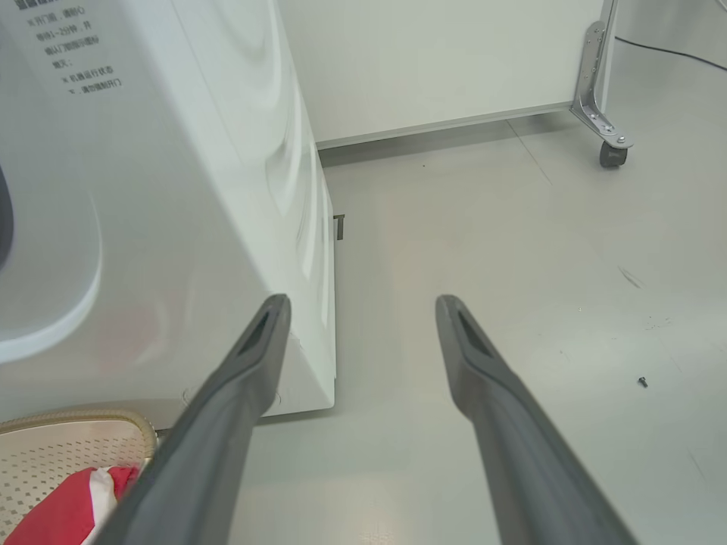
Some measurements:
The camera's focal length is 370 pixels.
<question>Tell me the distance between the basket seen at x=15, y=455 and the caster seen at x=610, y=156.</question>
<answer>roughly 1.090 m</answer>
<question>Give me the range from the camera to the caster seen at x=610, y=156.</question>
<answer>roughly 0.783 m</answer>
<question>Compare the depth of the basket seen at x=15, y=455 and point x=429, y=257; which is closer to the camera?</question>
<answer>the basket seen at x=15, y=455</answer>
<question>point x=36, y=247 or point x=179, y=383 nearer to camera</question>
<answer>point x=36, y=247</answer>
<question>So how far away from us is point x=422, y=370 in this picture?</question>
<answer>roughly 0.533 m</answer>
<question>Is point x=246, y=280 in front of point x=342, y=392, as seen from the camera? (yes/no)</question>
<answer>yes</answer>
